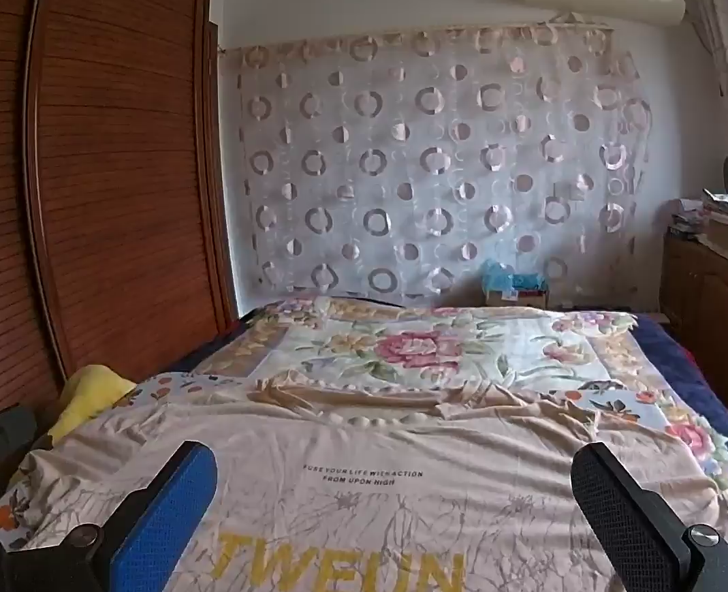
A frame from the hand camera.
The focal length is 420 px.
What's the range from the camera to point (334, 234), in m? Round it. 2.2 metres.
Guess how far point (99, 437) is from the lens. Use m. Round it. 0.4 metres.
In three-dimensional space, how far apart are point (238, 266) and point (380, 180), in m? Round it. 0.9 metres.
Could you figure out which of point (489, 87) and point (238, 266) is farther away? Point (238, 266).
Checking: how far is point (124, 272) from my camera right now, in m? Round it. 1.1 metres.
